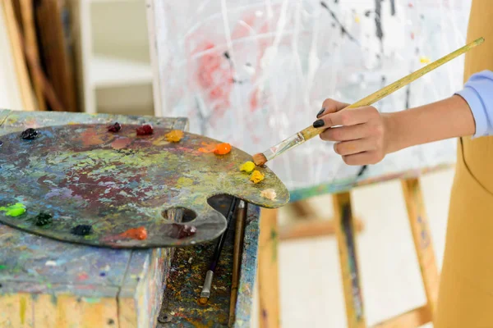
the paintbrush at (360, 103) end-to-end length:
30.2 centimetres
